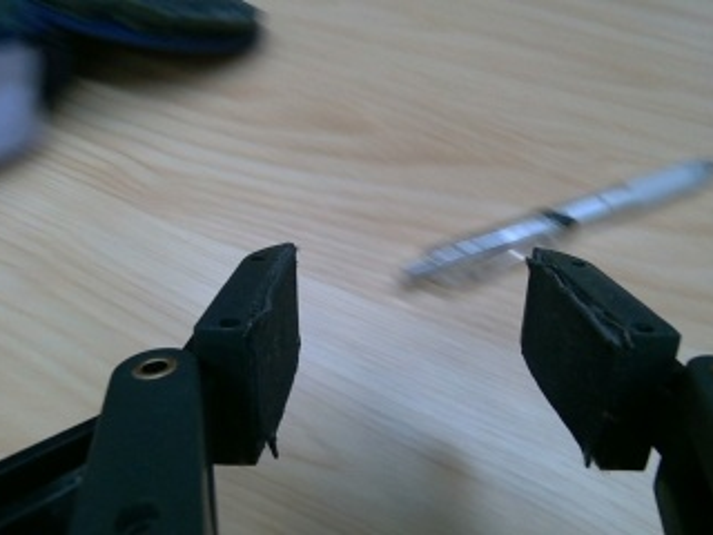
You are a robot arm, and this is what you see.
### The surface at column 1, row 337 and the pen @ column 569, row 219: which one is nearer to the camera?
the surface at column 1, row 337

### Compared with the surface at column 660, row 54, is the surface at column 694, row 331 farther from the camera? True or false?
false

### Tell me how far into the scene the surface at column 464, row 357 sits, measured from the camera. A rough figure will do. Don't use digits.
fourteen centimetres

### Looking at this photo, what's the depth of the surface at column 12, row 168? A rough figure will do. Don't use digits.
eighteen centimetres

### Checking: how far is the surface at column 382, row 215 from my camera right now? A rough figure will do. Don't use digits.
seventeen centimetres

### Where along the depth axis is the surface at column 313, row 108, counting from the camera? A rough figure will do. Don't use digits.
twenty-one centimetres

